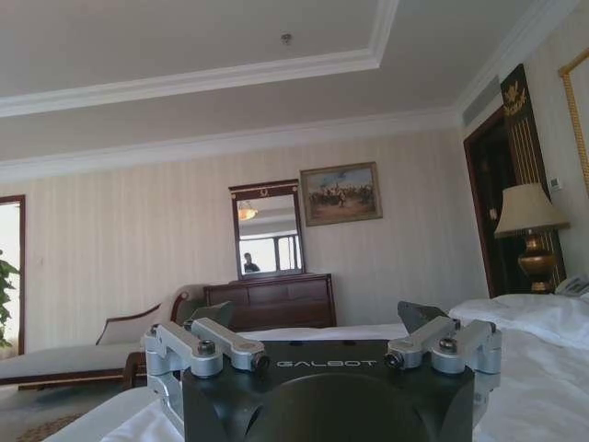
The point at x=162, y=60 sits 2.79 m from the camera.
The point at x=532, y=232 sits 2.42 m from the camera.
The point at x=504, y=105 sits 2.94 m from the camera.
The point at x=39, y=78 sits 2.85 m from the camera.
The point at x=395, y=178 sits 3.87 m from the camera.
